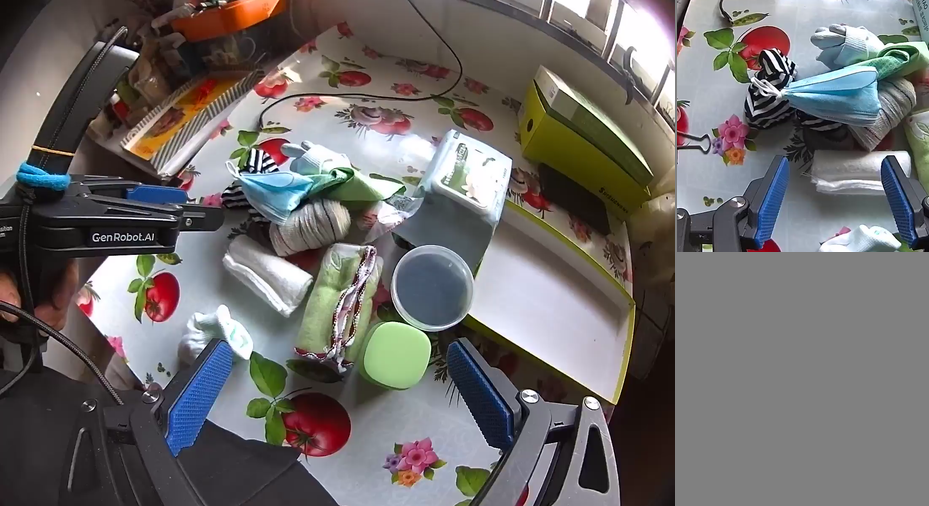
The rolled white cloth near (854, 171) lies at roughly 8 inches from the camera.
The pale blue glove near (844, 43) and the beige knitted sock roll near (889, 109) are 3 inches apart.
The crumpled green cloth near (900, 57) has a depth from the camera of 7 inches.
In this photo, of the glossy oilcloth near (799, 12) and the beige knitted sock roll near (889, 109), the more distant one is the glossy oilcloth.
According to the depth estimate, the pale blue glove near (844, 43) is 8 inches from the camera.
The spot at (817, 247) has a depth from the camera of 8 inches.
